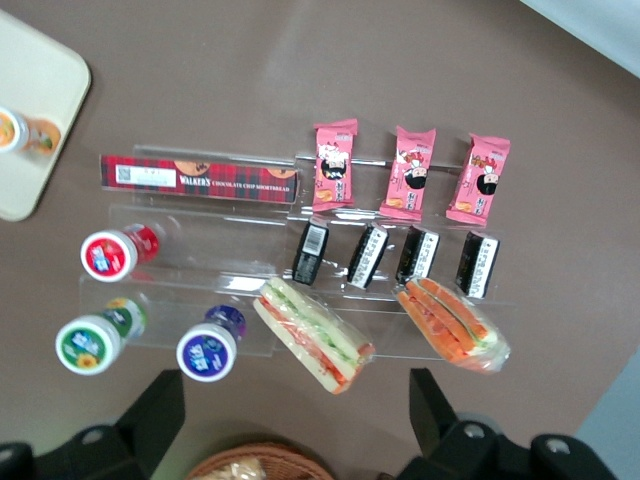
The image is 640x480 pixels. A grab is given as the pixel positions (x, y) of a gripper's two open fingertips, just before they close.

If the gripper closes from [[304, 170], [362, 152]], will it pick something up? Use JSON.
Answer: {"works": false, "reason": "blocked"}

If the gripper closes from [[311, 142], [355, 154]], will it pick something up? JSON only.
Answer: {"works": true}

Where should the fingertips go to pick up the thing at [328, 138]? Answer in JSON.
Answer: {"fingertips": [[310, 155], [355, 173]]}

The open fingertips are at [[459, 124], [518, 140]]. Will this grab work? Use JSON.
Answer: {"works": false, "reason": "slips"}

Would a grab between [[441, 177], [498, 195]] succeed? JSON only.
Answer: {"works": true}

